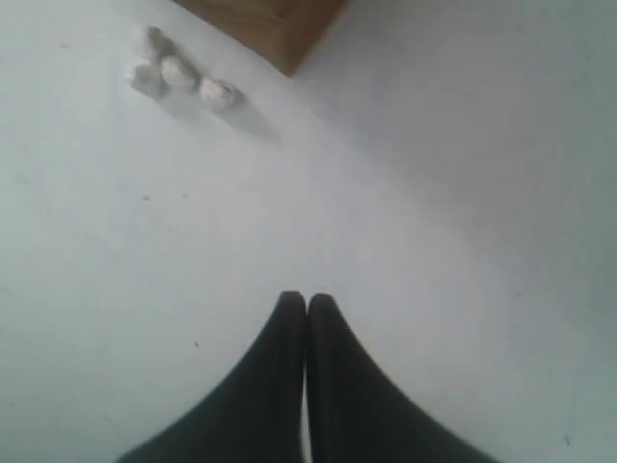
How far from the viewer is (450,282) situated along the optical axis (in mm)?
277

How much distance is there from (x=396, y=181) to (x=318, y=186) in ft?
0.152

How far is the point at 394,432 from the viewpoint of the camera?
0.218 feet

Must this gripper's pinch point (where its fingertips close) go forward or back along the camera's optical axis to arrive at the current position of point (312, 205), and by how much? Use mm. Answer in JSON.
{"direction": "forward", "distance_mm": 162}

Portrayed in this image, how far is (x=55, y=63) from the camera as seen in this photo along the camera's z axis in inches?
11.43

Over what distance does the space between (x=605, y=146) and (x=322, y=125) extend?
0.540ft

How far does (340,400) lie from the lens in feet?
0.246

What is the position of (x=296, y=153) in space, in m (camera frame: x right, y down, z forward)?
(-0.007, -0.034, 0.284)

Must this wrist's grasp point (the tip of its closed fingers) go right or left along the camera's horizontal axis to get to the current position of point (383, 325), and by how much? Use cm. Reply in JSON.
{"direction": "right", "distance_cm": 4.5}

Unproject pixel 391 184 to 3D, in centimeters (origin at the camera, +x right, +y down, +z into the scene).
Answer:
(5.0, -1.5, 28.1)

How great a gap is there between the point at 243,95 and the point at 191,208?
2.94 inches

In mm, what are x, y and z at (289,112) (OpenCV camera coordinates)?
(-11, -59, 285)

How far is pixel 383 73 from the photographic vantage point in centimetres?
28.3

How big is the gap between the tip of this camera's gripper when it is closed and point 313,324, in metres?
0.018

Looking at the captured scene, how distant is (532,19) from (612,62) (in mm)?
53

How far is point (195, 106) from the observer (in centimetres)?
28.6

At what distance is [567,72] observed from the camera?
280mm

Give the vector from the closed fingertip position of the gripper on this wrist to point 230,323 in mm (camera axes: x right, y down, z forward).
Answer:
(-45, 35, 161)

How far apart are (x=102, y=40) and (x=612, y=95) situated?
0.304 m

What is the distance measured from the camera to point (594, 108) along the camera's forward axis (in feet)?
0.916

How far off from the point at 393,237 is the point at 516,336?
0.291ft

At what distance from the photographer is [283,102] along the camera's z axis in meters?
0.285
